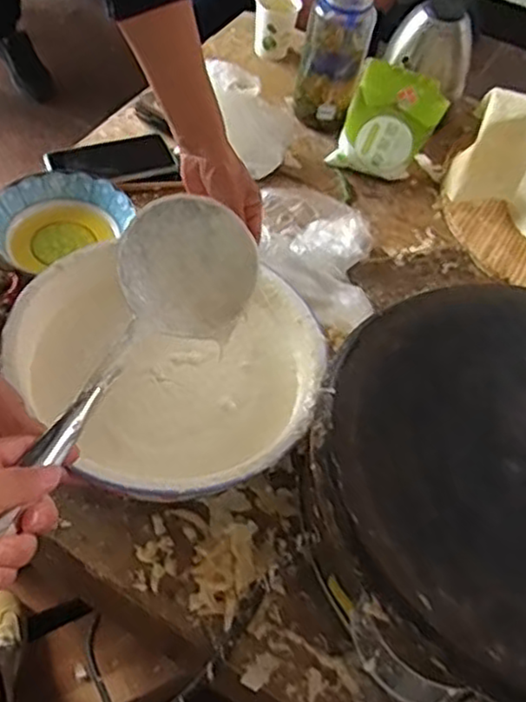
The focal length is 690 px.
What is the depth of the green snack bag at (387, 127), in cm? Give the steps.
Edges: (412, 71), (368, 175)
Real size ≈ 15.0 cm
Apparent size = sqrt((412 - 368)^2 + (175 - 71)^2) = 113 px
Depth = focal length * real size / apparent size = 690 * 15.0 / 113 = 91.6 cm
